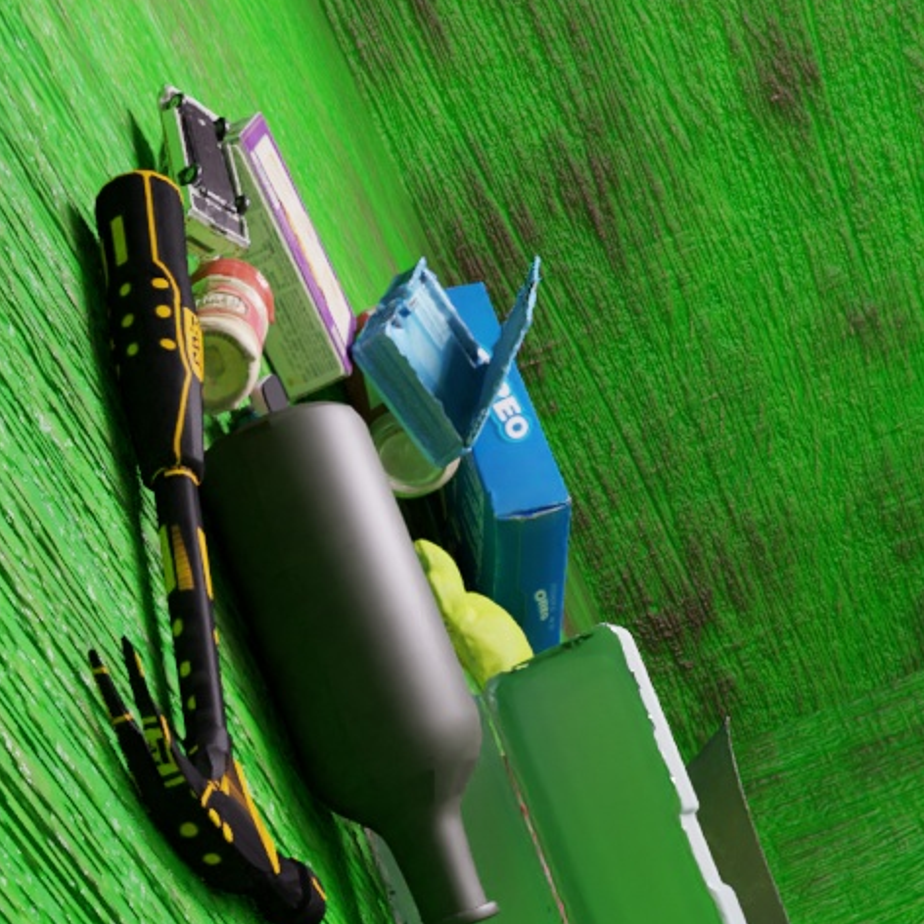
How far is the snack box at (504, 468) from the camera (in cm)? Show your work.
Opposite edges: (451, 287), (546, 649)
True span ≈ 27.5 cm
Apparent span = √((546 − 451)² + (649 − 287)²) = 374 px
Focal length ≈ 1800 px
Depth = focal length × true span / apparent span = 1800 × 27.5 / 374 = 132.4 cm
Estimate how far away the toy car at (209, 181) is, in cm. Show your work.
Opposite edges: (175, 87), (216, 255)
True span ≈ 8.5 cm
Apparent span = √((216 − 175)² + (255 − 87)²) = 173 px
Depth = focal length × true span / apparent span = 1800 × 8.5 / 173 = 88.4 cm
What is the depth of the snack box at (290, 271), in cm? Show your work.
Opposite edges: (259, 112), (315, 391)
True span ≈ 16.4 cm
Apparent span = √((315 − 259)² + (391 − 112)²) = 285 px
Depth = focal length × true span / apparent span = 1800 × 16.4 / 285 = 103.6 cm
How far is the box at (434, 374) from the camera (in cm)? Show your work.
Opposite edges: (533, 258), (430, 466)
True span ≈ 14.4 cm
Apparent span = √((533 − 430)² + (466 − 258)²) = 232 px
Depth = focal length × true span / apparent span = 1800 × 14.4 / 232 = 111.7 cm
